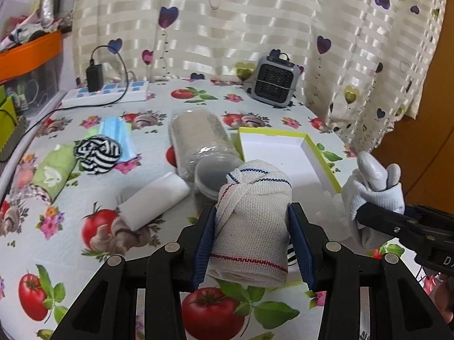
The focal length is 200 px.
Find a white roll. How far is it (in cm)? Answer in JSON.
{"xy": [153, 200], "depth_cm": 23.4}
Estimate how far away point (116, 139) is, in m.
0.277
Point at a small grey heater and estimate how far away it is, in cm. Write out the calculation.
Pixel: (273, 80)
Edges: (253, 72), (295, 89)
Size in the image = √((295 − 253)² + (89 − 72)²) = 45 px
Physical size ≈ 12.4 cm
Distance = focal length × physical size / size in the image = 200 × 12.4 / 45 = 55.1 cm
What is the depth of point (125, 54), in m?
0.447
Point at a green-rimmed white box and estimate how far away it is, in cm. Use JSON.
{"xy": [278, 150], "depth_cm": 39.6}
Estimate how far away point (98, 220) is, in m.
0.200
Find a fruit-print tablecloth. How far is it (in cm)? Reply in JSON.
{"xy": [88, 205], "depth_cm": 20.9}
